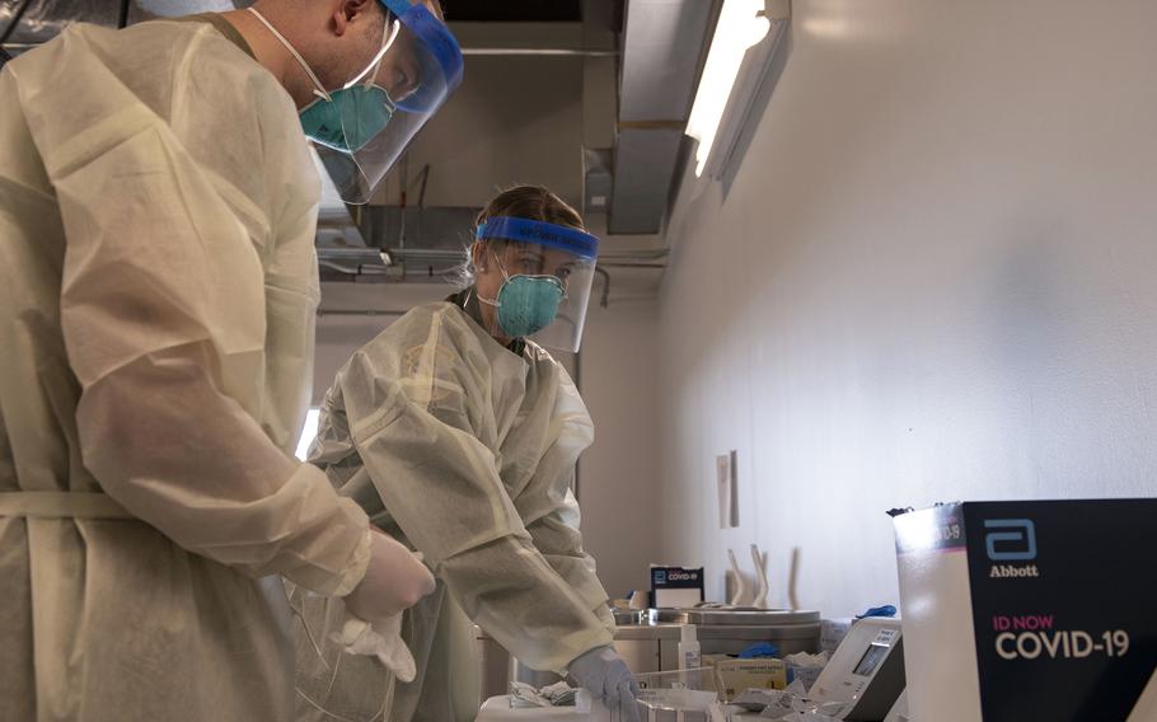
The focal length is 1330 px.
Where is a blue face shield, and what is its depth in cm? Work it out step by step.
Position in the image: (542, 281)
Edges: (530, 220), (556, 348)
Apparent size = √((556 - 530)² + (348 - 220)²) = 131 px
Real size ≈ 21.5 cm
Distance = focal length · real size / apparent size = 1330 · 21.5 / 131 = 218.3 cm
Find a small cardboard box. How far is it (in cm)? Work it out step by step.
Position in the image: (748, 675)
Edges: (715, 679), (786, 671)
Apparent size = √((786 - 715)² + (679 - 671)²) = 71 px
Real size ≈ 11.1 cm
Distance = focal length · real size / apparent size = 1330 · 11.1 / 71 = 207.9 cm
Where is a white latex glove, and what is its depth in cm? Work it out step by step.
Position in the image: (389, 582)
Edges: (368, 620), (406, 548)
Apparent size = √((406 - 368)² + (620 - 548)²) = 81 px
Real size ≈ 8.8 cm
Distance = focal length · real size / apparent size = 1330 · 8.8 / 81 = 144.5 cm
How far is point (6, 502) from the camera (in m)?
1.339
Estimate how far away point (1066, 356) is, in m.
1.642
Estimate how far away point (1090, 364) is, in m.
1.600
